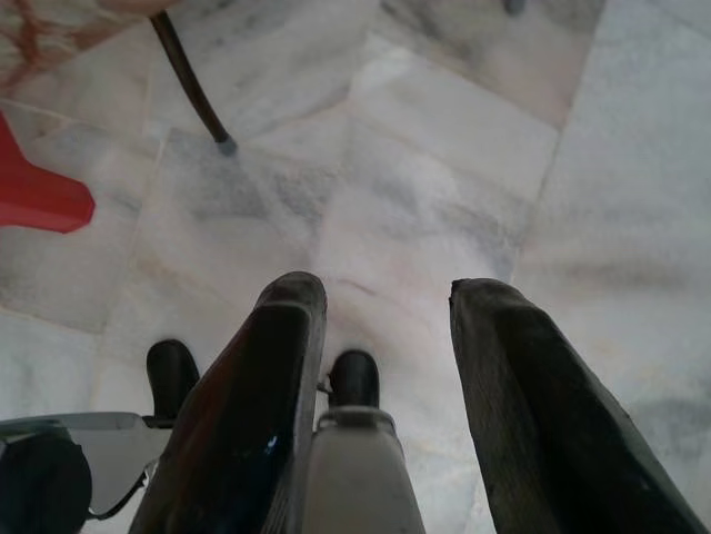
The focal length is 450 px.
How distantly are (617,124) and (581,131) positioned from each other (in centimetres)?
5.2

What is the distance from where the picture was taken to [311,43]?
671 mm

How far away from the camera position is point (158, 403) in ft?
1.986

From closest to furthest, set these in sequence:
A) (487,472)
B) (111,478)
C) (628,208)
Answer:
(487,472) → (111,478) → (628,208)

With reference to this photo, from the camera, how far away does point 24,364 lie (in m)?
0.685

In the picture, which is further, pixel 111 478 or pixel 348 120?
pixel 348 120

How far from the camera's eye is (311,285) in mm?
98

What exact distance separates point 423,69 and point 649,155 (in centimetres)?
34.8

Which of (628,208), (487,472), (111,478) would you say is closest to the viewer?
(487,472)

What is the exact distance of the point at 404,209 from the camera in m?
0.659

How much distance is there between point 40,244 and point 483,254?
67.0 centimetres

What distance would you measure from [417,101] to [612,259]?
14.38 inches

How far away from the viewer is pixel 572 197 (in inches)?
25.45

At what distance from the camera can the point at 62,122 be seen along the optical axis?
0.690 m

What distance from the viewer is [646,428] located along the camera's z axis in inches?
25.34

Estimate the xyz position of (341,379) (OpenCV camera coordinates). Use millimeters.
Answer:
(-17, 167, 640)

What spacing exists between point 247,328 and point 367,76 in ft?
2.165

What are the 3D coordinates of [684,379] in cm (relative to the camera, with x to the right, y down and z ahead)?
(47.6, 16.8, 64.0)

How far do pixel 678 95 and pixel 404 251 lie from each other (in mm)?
452

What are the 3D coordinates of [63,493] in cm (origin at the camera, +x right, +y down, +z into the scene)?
(-20.5, 16.3, 31.8)

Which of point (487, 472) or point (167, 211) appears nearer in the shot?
point (487, 472)

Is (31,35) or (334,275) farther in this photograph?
(334,275)

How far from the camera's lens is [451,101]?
0.657 meters
